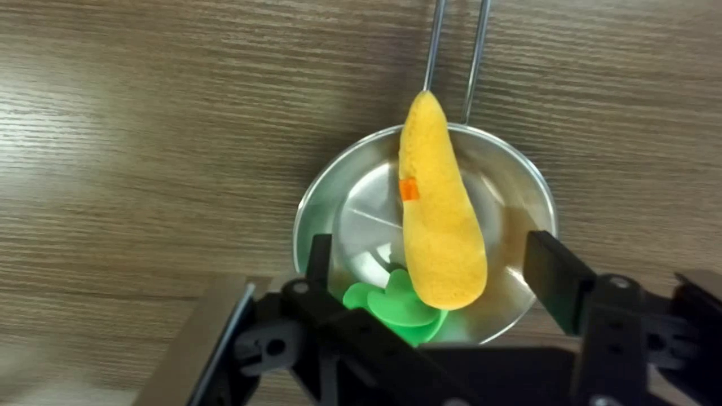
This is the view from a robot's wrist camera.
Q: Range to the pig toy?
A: No pig toy in view, so I can't say.
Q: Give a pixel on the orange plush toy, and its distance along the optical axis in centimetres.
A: x=443, y=242, 19.4 cm
